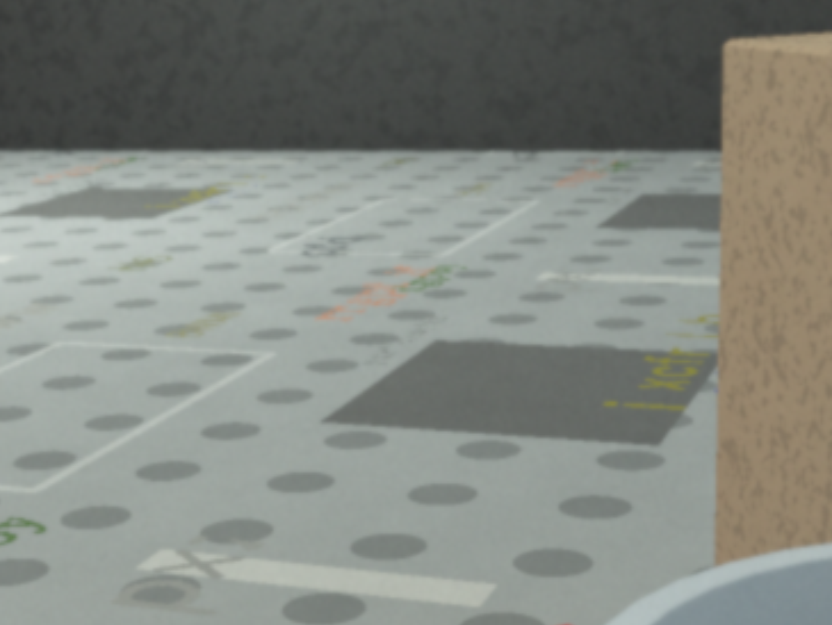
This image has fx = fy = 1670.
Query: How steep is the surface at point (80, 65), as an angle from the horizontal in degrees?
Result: 90
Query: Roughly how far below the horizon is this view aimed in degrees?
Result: 12
